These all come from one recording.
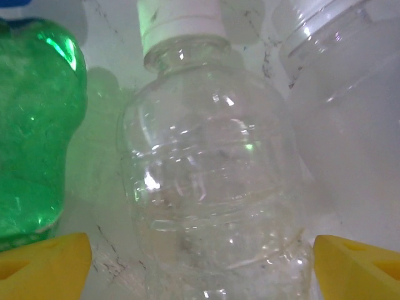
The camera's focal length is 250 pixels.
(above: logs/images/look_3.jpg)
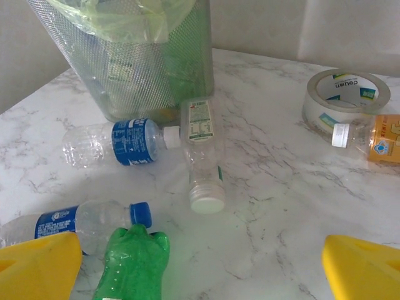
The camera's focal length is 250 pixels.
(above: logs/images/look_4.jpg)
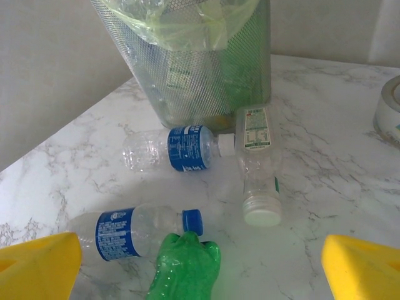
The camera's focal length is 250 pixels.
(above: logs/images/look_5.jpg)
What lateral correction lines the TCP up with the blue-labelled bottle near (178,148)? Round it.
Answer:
The TCP must translate sideways to align with the blue-labelled bottle near (178,148), by 3 centimeters to the left.
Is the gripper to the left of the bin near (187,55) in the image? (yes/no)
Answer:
no
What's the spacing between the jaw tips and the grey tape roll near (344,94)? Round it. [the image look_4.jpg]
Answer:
The grey tape roll near (344,94) lies roughly 39 centimeters from the fingertips.
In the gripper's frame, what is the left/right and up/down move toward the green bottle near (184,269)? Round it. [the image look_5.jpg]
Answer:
The horizontal and vertical correction to target the green bottle near (184,269) is 1 centimeter to the left and 11 centimeters down.
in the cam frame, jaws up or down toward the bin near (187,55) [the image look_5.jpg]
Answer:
From the wrist cam's viewpoint, getting the tool on the bin near (187,55) means going up.
